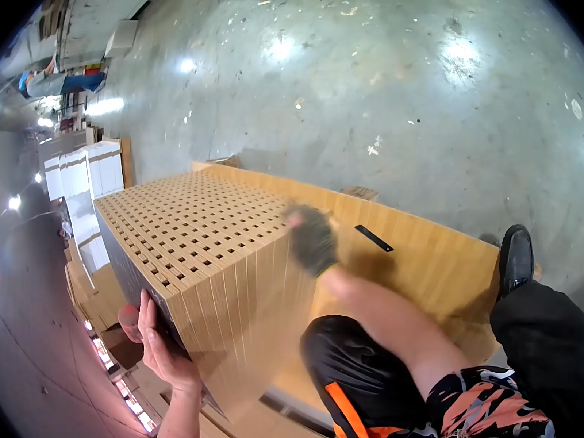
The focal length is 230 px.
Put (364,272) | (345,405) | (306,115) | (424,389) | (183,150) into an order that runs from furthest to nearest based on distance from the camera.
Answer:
1. (183,150)
2. (306,115)
3. (364,272)
4. (345,405)
5. (424,389)

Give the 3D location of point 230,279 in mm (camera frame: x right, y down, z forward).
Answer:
(-84, 81, 289)

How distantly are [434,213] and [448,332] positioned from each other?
32.4cm

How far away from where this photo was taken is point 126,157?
4.925 ft

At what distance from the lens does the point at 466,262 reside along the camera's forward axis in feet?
1.24

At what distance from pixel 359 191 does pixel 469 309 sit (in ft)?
1.38

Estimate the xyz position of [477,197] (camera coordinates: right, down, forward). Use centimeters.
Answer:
(47.7, -6.4, 42.9)

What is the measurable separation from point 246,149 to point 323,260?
570mm

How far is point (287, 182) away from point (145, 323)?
0.44 m

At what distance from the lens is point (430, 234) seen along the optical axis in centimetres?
40.9

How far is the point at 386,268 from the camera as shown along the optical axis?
0.48 m

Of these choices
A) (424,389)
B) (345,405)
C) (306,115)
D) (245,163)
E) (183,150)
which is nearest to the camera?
(424,389)

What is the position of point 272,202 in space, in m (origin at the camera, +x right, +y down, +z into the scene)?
(-0.046, -0.038, 0.519)

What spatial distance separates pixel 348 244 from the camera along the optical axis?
525 millimetres

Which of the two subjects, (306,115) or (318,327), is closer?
(318,327)

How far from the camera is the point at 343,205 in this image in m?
0.50

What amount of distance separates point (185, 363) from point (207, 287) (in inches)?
4.54

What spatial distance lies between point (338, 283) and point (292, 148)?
0.48 metres

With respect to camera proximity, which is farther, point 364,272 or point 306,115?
point 306,115

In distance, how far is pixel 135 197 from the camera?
0.48m

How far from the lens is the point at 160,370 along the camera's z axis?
7.88 inches

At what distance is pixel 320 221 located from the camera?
0.40m
